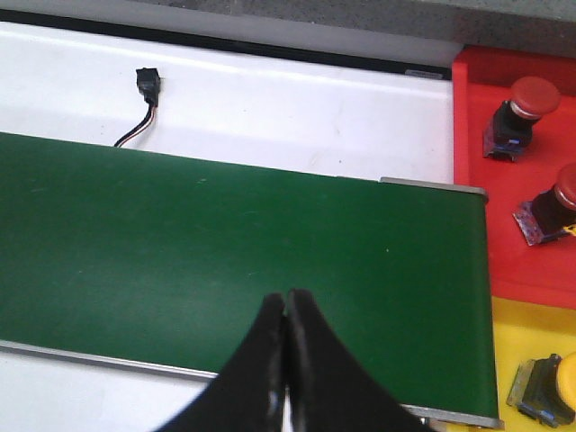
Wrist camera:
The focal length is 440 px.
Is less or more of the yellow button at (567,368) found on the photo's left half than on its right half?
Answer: less
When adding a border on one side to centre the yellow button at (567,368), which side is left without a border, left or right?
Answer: left
